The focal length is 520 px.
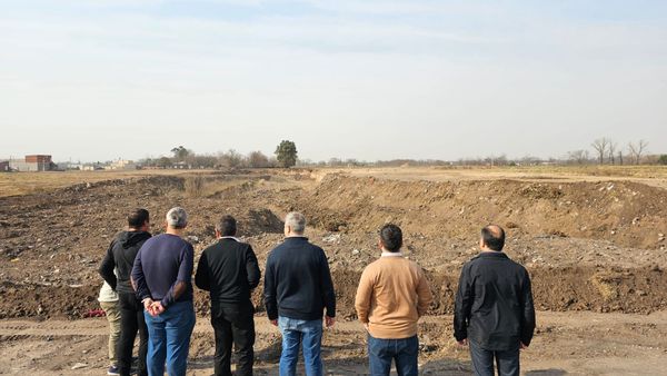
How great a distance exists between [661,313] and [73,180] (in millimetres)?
54815

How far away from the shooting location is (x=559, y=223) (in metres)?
20.1

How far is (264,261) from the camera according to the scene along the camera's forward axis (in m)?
11.7

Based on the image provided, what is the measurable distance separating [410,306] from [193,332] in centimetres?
429

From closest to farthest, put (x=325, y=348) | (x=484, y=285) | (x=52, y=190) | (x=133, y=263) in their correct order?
1. (x=484, y=285)
2. (x=133, y=263)
3. (x=325, y=348)
4. (x=52, y=190)

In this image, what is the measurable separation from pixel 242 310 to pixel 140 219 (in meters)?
1.48

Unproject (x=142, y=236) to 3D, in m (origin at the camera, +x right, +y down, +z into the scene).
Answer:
(-1.99, 0.51, 5.43)

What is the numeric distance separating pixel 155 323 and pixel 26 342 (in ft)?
11.5

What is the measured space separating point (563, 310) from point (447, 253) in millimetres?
3738

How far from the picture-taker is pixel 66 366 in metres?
6.41

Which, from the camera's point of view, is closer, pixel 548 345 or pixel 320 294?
pixel 320 294

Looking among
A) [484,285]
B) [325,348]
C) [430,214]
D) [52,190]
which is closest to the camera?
[484,285]

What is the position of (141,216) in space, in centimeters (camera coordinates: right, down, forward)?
(-203, 30, 549)

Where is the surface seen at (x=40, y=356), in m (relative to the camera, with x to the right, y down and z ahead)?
(-3.81, 2.19, 6.76)

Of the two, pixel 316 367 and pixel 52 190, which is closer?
pixel 316 367

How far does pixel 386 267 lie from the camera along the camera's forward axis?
4363 millimetres

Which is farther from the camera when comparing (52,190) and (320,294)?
(52,190)

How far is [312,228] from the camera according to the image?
85.5ft

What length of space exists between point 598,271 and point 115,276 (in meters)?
8.64

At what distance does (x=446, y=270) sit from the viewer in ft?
35.8

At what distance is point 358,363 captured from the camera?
6391 millimetres

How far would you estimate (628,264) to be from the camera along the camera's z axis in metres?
11.2

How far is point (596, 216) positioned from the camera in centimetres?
1948
